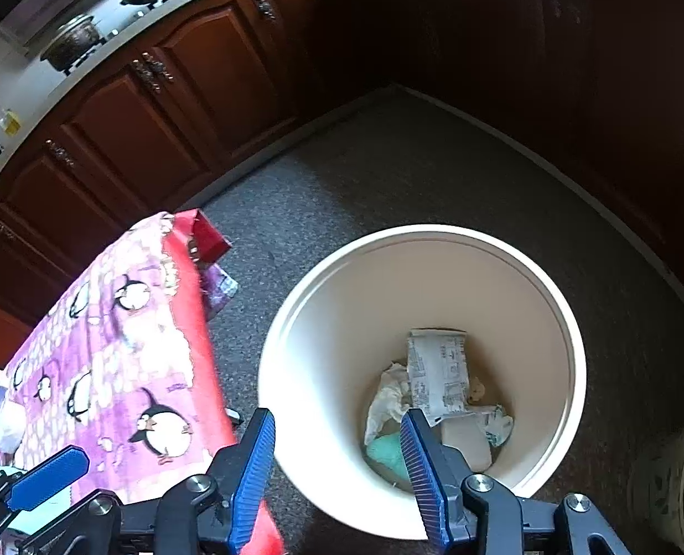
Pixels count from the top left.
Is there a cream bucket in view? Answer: yes
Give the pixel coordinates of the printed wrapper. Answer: (436, 374)
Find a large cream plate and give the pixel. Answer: not in the image
